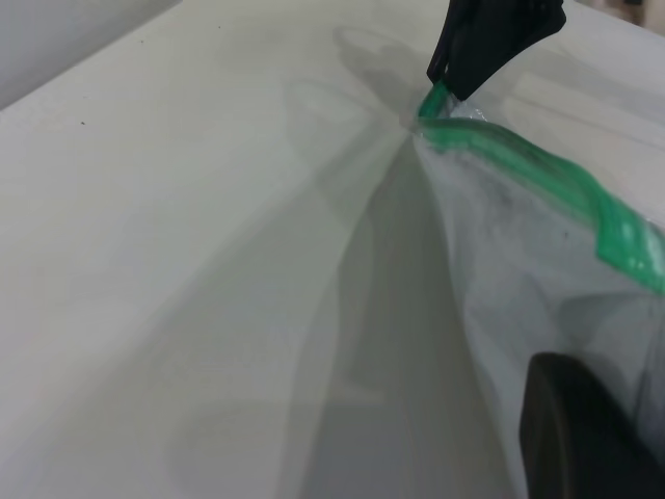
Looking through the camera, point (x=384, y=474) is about 0.213 meters away.
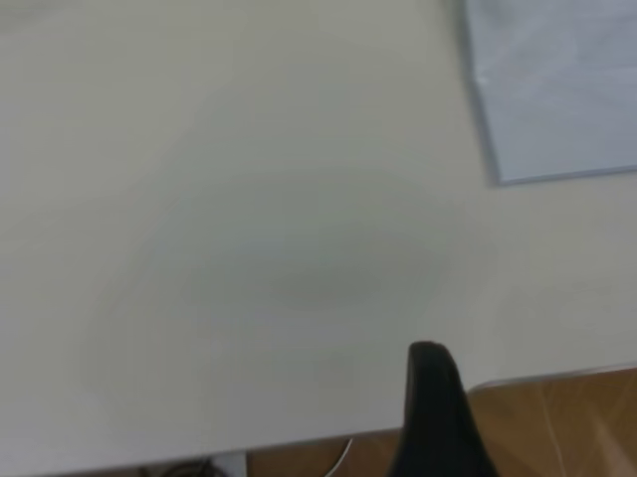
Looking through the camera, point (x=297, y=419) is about 0.459 meters away.
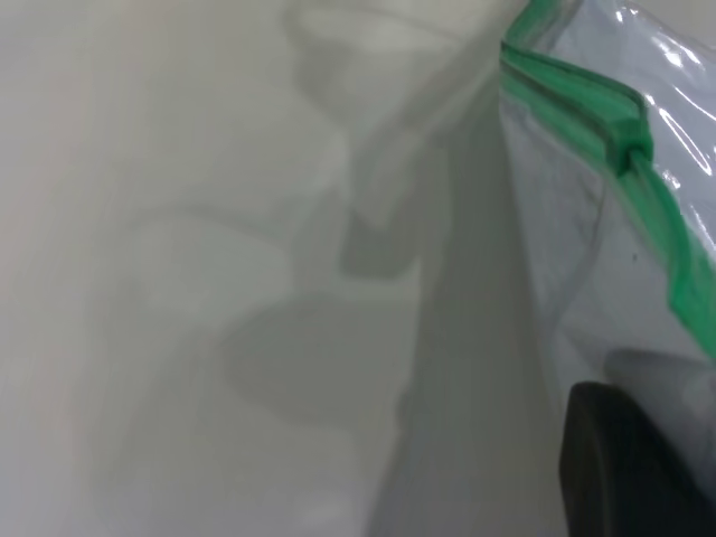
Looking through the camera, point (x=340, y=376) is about 0.194 meters away.
